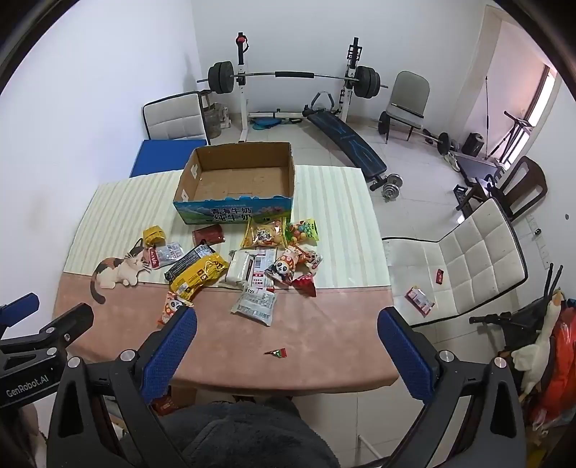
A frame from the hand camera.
what depth is pixel (445, 185) at
approx. 1.683m
Which is closest to the camera between pixel (157, 220) and pixel (287, 350)?
pixel (287, 350)
Say how much deeper pixel (365, 106) sits than pixel (370, 418).
approx. 1.100m
Tell me the distance from the viewpoint to pixel (123, 214).
approx. 0.623m
